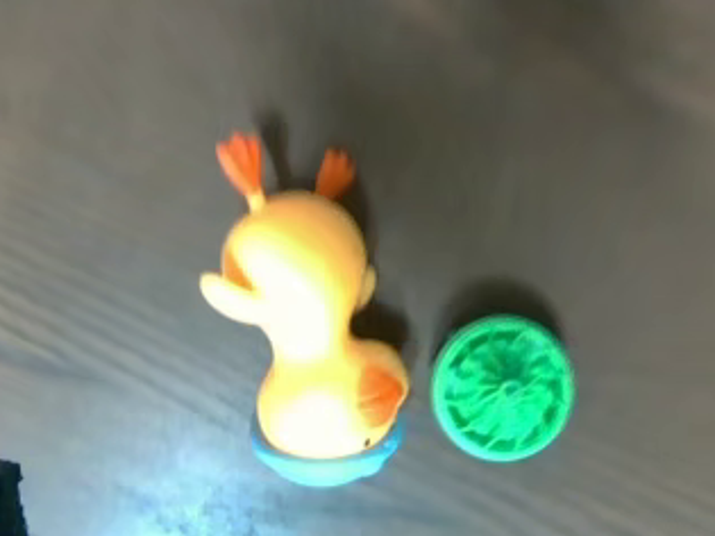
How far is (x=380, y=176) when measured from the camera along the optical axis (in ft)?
0.970

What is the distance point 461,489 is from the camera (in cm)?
29.3

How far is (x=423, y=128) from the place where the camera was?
0.297 metres

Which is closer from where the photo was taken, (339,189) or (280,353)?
(280,353)

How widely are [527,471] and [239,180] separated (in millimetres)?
159

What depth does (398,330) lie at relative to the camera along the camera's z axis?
0.294 meters

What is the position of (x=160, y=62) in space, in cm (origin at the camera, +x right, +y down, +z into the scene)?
(-8.0, -8.3, 29.5)

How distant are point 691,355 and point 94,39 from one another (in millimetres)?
272

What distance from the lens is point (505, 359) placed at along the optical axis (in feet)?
0.880

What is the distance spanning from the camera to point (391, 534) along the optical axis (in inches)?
11.47

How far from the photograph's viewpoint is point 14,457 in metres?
0.289

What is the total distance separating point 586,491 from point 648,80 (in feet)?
0.553

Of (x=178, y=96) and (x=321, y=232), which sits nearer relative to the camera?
(x=321, y=232)

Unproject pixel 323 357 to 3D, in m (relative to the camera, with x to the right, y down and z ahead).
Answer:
(-0.011, 0.030, 0.249)

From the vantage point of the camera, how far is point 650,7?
301mm

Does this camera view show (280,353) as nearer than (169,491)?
Yes

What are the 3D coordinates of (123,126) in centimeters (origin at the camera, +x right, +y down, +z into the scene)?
(-9.3, -5.7, 29.4)

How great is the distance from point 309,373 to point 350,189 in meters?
0.083

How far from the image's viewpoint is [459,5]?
299 mm

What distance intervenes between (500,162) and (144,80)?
147 mm

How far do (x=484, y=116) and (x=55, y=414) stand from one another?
207mm
